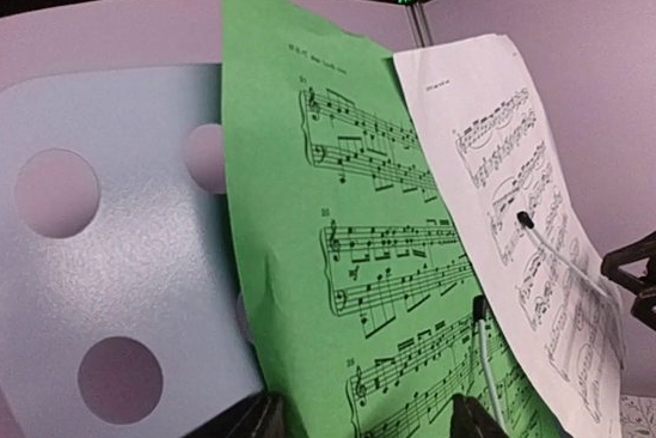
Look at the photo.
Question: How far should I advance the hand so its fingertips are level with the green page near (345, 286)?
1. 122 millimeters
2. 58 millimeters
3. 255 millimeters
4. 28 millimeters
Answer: 4. 28 millimeters

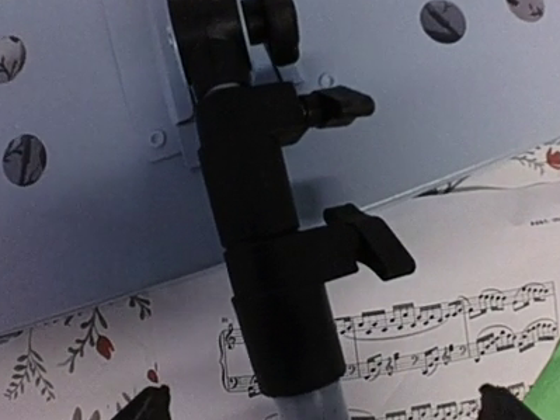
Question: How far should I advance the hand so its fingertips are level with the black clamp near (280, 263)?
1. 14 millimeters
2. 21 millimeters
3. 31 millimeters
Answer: 3. 31 millimeters

